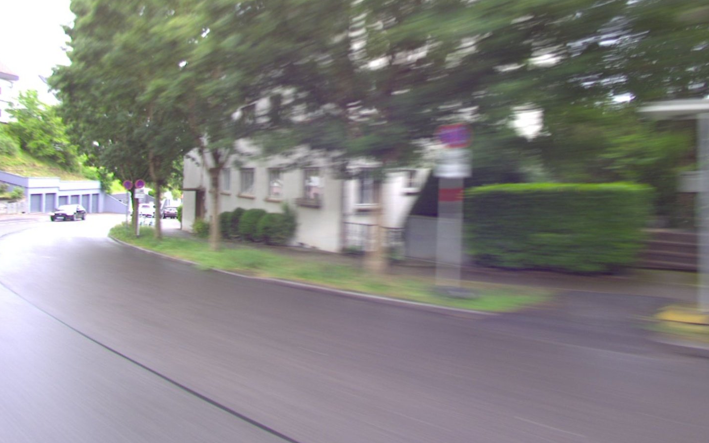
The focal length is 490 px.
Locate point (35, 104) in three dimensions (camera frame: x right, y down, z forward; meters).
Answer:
(-39.42, -14.09, 59.13)

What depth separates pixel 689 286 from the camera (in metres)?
8.91

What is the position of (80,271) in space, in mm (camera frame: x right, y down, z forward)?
(-6395, 1133, 11430)

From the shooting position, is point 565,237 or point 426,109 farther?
point 565,237

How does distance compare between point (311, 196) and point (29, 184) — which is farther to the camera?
point (29, 184)

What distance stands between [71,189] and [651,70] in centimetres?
6784

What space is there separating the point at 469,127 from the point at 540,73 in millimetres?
1614

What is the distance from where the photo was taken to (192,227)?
28.8 meters

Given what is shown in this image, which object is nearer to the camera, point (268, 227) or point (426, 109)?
point (426, 109)

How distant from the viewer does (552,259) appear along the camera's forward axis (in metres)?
10.6

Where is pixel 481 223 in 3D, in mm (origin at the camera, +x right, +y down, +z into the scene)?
(2968, 38, 11542)

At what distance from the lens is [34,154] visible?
60670mm

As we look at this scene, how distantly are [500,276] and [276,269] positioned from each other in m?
5.09

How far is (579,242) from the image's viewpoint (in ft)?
32.8

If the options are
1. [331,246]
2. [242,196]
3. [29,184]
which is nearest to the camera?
[331,246]

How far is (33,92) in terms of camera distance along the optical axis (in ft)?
196

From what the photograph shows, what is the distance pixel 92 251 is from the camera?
17.2 metres

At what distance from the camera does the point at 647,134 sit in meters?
12.9

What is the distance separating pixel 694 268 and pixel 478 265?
4342 millimetres

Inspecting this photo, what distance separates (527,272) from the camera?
11.0 metres

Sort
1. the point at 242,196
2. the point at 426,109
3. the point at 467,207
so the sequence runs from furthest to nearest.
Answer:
the point at 242,196, the point at 467,207, the point at 426,109

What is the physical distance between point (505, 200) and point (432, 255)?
8.75ft

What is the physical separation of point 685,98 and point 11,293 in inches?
549
